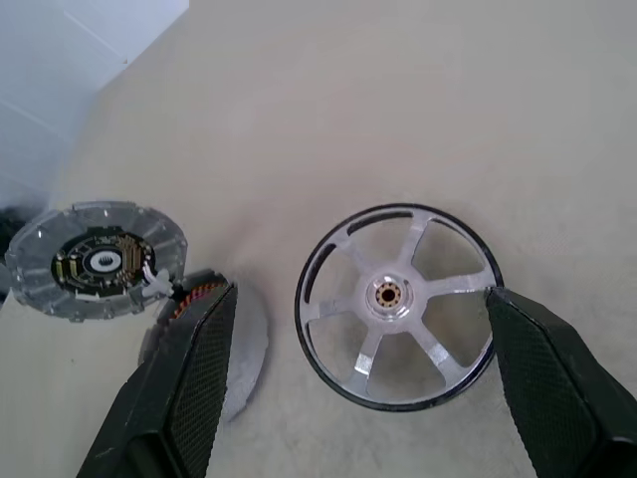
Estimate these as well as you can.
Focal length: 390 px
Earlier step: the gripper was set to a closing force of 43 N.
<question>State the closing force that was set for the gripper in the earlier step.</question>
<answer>43 N</answer>
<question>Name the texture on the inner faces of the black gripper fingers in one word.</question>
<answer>ribbed</answer>
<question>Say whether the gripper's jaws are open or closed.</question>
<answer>open</answer>
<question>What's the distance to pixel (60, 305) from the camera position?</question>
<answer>The camera is 22.7 cm from pixel (60, 305).</answer>
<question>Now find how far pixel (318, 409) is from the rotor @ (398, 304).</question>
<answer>About 7.4 cm apart.</answer>
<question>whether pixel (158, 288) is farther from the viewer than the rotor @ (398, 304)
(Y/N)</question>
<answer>Y</answer>
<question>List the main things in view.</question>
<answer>spoked wheel, clear disc with circuit board, grey round part with copper-coloured coils, black gripper fingers</answer>
